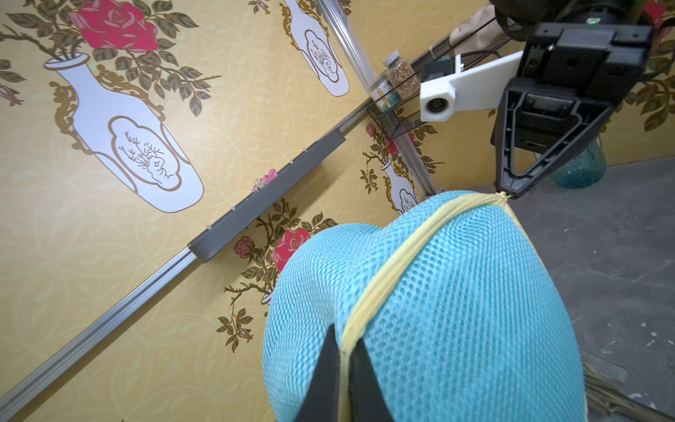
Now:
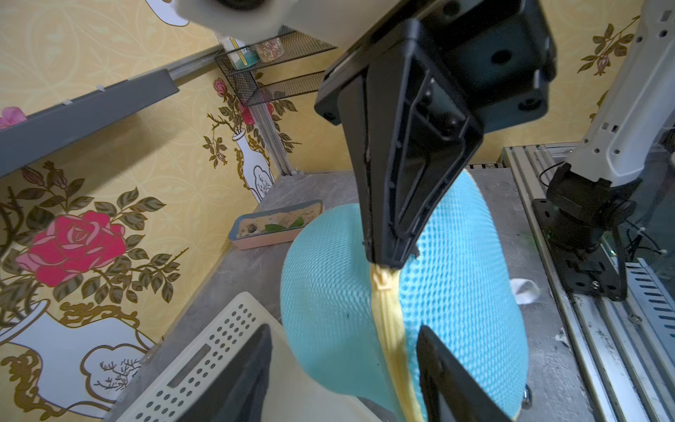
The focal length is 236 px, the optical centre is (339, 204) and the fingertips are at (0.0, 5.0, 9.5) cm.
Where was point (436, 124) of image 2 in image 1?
[552, 114]
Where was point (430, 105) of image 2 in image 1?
[538, 106]
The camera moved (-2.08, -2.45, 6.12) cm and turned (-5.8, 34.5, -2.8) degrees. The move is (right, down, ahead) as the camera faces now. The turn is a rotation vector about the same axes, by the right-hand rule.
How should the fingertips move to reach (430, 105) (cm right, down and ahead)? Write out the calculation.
Same point in image 1: (538, 106)
Lens distortion: small
Without the rotation = (538, 106) rotated by (5.8, -34.5, 2.8) degrees = (369, 109)
Disparity in x = 369 - 430 = -61 px
Pixels from centre = 369 - 339 = 30 px
Depth = (focal length * move right - pixels from centre * move ahead) / disparity = (236 * (-2.08) - 30 * 6.12) / (-61) = (-490.88 - 183.6) / (-61) = -674.48 / (-61) = 11.1 cm
Right of the camera ~ 4.3 cm
Down from the camera ~ -4.4 cm
From the fingertips = (right, down, depth) - fingertips = (4.3, -4.4, 11.1) - (0.0, 5.0, 9.5) = (4.3, -9.4, 1.6) cm
Between the fingers? no
